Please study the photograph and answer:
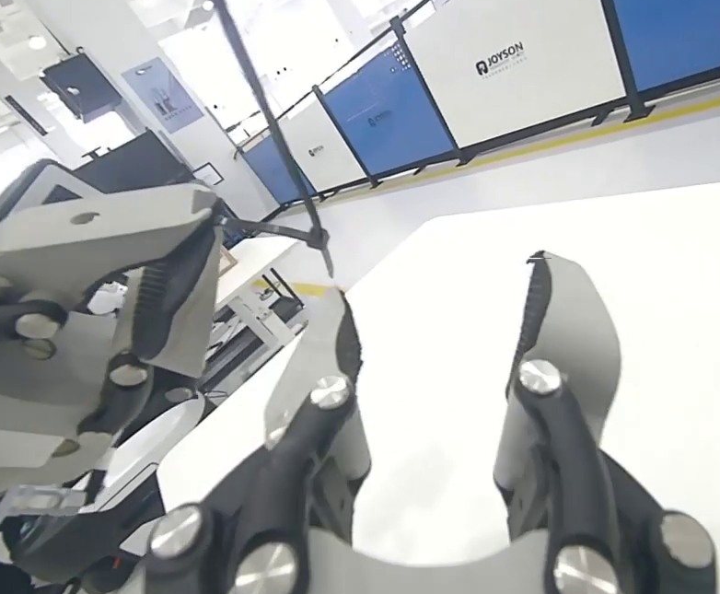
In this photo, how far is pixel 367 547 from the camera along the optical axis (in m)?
0.307

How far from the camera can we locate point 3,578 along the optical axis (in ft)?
6.552

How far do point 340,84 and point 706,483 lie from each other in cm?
387.0

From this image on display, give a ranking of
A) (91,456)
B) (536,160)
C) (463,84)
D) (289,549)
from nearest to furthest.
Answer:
(289,549)
(91,456)
(536,160)
(463,84)

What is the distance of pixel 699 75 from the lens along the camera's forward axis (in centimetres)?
163.3

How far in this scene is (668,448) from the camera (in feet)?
0.690

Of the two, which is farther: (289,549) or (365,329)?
(365,329)

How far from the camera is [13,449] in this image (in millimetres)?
159

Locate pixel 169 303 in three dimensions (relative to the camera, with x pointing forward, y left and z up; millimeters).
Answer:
(132, 50, -2)

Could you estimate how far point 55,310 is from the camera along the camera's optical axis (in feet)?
0.422

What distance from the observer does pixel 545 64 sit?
220.3 centimetres

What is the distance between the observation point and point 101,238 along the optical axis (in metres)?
0.119

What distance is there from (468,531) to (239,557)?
241 mm

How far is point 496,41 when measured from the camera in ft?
7.650

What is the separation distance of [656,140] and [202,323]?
226.9 cm

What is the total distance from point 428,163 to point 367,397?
3313mm

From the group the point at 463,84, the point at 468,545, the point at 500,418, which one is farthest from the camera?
the point at 463,84

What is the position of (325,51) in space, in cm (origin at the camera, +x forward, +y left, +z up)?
(515.5, 34.7, 299.1)

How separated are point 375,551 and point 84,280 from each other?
0.267 metres

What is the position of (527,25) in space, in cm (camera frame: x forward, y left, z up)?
(213.6, -95.5, 155.6)

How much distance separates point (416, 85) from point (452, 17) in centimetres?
59.7

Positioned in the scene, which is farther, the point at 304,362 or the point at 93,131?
the point at 93,131
